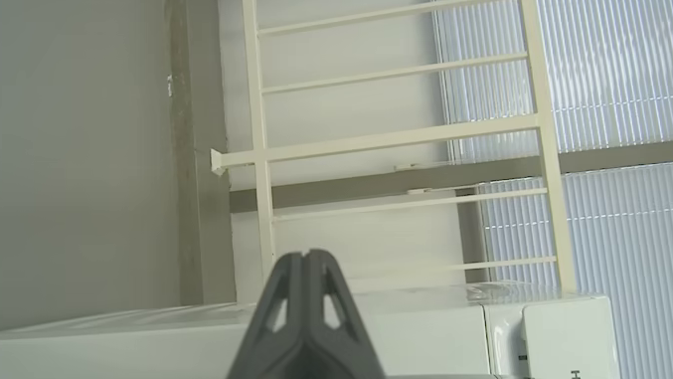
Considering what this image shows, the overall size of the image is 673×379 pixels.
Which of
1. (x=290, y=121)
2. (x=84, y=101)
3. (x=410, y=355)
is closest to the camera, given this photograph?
(x=410, y=355)

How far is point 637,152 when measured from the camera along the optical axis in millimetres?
1081

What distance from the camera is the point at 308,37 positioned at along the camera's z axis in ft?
4.111

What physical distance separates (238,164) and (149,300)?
376 millimetres

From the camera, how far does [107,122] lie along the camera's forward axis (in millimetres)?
991

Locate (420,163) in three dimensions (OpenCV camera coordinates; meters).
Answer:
(0.191, -0.058, 1.127)

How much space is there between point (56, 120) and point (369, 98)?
69.2 centimetres

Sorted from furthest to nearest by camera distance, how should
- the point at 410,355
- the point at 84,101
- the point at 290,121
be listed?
1. the point at 290,121
2. the point at 84,101
3. the point at 410,355

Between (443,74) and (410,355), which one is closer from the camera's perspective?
(410,355)

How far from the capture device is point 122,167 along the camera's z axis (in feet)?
3.345

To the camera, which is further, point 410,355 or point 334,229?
point 334,229

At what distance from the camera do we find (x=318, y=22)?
4.066ft

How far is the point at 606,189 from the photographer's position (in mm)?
1091

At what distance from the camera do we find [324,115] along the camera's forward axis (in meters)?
1.225

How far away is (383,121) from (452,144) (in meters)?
0.184

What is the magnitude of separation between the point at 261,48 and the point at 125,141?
438 millimetres

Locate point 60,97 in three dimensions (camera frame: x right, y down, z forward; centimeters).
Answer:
(-50.2, -16.5, 85.9)

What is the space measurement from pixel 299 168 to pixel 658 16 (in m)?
0.880

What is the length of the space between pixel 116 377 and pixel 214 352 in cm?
11.2

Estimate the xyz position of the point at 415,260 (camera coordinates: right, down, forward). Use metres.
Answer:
(0.178, 0.163, 1.125)

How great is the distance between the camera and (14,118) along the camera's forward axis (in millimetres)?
747

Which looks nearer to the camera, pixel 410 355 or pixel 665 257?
pixel 410 355

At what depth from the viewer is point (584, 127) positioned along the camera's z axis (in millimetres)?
1095
